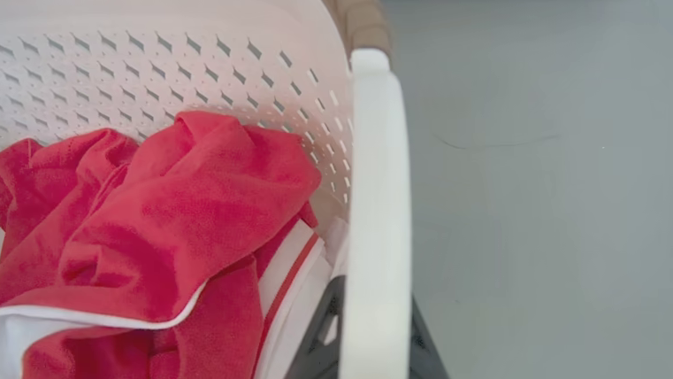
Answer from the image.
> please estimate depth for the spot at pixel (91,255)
About 5.4 inches
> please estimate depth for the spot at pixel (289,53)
About 6.5 inches
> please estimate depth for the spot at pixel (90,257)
About 5.4 inches
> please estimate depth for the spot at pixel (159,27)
About 7.1 inches
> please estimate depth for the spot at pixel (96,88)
About 8.2 inches
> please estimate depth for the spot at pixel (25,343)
About 4.6 inches
